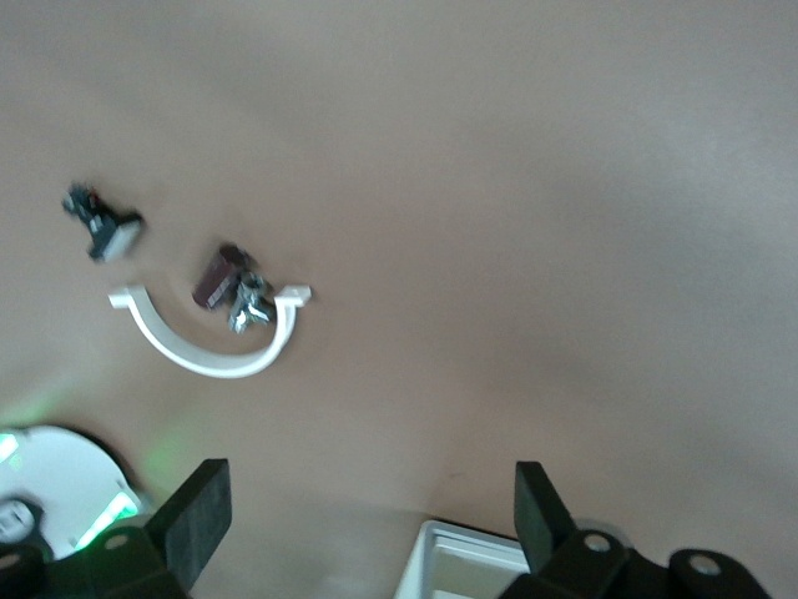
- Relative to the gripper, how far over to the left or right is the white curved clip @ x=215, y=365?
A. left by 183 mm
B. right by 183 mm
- A
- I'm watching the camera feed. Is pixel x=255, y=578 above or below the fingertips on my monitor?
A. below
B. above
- A
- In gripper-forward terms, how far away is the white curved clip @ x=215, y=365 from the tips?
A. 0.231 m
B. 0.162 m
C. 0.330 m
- C
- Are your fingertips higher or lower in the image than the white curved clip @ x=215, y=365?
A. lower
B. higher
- A
